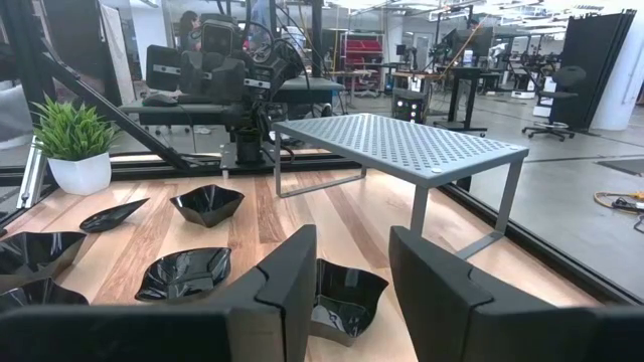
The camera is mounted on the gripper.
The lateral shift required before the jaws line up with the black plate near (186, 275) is 15.4 cm to the left.
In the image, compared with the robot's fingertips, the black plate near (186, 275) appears lower.
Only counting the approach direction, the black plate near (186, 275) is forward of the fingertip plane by 18.6 cm.
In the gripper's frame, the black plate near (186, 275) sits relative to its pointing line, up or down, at 15.1 cm down.
